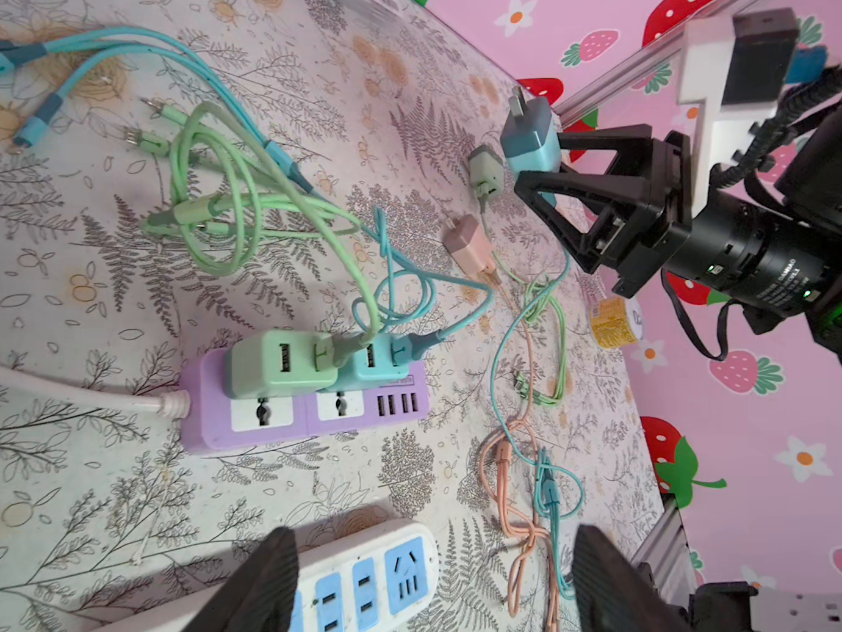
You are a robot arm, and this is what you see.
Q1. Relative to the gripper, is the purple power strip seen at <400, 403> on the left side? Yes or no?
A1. yes

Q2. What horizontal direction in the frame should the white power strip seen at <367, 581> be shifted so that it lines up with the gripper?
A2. right

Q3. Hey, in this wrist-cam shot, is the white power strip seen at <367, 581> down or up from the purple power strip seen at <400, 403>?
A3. down

